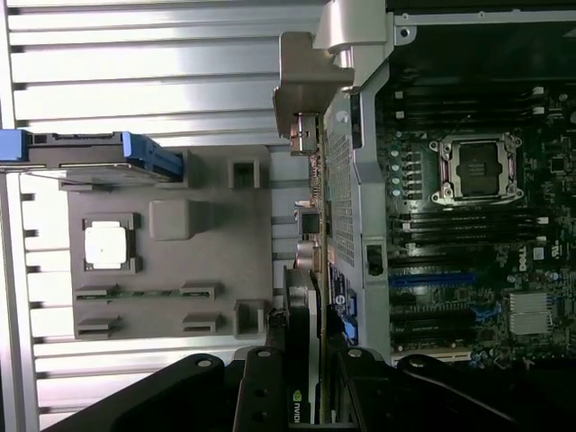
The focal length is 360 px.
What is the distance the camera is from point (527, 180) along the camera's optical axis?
38.1cm

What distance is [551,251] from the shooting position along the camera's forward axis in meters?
0.385

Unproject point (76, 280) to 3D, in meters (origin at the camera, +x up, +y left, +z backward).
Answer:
(-0.065, 0.228, -0.381)

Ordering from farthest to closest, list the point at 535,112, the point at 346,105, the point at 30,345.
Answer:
the point at 30,345 → the point at 535,112 → the point at 346,105

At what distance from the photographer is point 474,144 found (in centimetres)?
37.6

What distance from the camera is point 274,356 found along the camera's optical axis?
0.105 m

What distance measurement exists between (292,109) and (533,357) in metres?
0.418

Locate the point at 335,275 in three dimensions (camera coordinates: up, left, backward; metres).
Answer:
(-0.059, -0.051, -0.379)

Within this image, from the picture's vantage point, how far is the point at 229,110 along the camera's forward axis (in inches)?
15.31

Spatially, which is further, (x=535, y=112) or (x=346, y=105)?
(x=535, y=112)

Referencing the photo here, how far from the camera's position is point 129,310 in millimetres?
385

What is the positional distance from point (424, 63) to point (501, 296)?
0.854 ft

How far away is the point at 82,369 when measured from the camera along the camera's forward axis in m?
0.395

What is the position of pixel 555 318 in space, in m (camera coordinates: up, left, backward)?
(-0.109, -0.297, -0.388)

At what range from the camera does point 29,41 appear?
1.257ft

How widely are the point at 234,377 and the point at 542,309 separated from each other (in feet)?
1.336

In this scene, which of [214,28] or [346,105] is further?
[214,28]

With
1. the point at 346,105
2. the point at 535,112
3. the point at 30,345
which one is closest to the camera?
the point at 346,105

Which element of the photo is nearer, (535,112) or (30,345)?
(535,112)

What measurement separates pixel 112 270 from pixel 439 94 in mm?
392

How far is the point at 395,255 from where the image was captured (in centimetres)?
37.9

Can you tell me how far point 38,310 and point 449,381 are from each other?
442mm

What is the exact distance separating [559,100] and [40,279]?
0.601m
